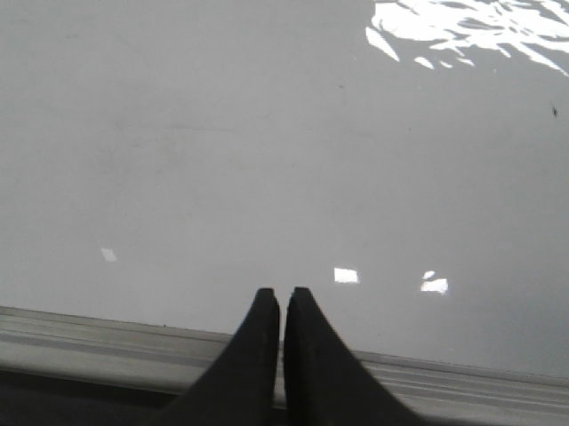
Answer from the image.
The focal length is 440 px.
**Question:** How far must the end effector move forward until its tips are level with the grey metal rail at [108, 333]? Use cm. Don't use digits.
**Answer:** four centimetres

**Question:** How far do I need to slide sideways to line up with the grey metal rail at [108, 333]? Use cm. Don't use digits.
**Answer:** left: six centimetres

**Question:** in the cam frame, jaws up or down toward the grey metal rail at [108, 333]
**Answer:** down

